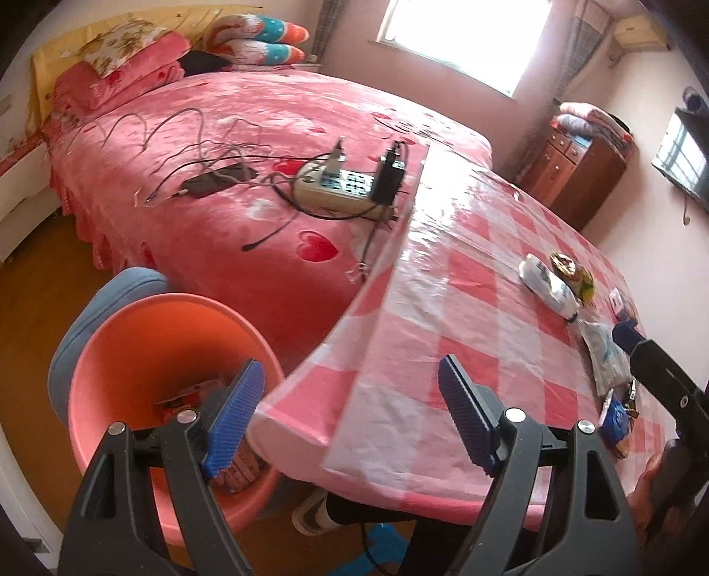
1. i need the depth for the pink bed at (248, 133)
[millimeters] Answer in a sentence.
The pink bed at (248, 133) sits 564 mm from the camera.
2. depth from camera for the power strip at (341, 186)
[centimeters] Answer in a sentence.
Relative to the camera, the power strip at (341, 186) sits at a depth of 42.1 cm.
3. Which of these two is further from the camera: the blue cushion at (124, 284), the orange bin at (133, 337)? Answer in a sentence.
When the blue cushion at (124, 284) and the orange bin at (133, 337) are compared by camera distance, the farther is the blue cushion.
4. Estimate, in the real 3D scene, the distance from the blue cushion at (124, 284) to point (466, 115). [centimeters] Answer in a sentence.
From the blue cushion at (124, 284) to point (466, 115) it is 280.4 cm.
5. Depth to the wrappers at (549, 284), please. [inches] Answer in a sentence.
The wrappers at (549, 284) is at a depth of 9.8 in.
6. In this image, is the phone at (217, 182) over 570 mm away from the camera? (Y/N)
N.
